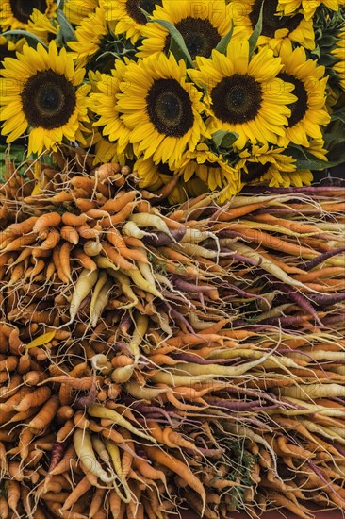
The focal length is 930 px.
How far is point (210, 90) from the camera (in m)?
1.237
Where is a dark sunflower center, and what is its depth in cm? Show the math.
Pixel: (48, 100)
Endpoints: (47, 128), (49, 70)
Span in the image = sqrt((49 - 47)**2 + (128 - 70)**2) = 58 px
Physical span ~ 8.1 cm
Distance = focal length * physical span / span in the image = 930 * 8.1 / 58 = 129.9 cm
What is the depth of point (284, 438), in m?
1.220
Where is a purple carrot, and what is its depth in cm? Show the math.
Pixel: (233, 404)
Endpoints: (205, 401), (276, 404)
Span in the image = sqrt((276 - 205)**2 + (404 - 401)**2) = 71 px
Physical span ~ 9.0 cm
Distance = focal length * physical span / span in the image = 930 * 9.0 / 71 = 117.9 cm
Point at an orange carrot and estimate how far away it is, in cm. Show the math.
Pixel: (176, 469)
Endpoints: (143, 445), (205, 493)
Span in the image = sqrt((205 - 143)**2 + (493 - 445)**2) = 78 px
Physical span ~ 9.8 cm
Distance = focal length * physical span / span in the image = 930 * 9.8 / 78 = 116.8 cm
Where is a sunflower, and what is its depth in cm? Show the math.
Pixel: (161, 108)
Endpoints: (148, 58), (173, 166)
Span in the image = sqrt((173 - 148)**2 + (166 - 58)**2) = 111 px
Physical span ~ 15.0 cm
Distance = focal length * physical span / span in the image = 930 * 15.0 / 111 = 125.7 cm
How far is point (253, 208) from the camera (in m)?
1.303
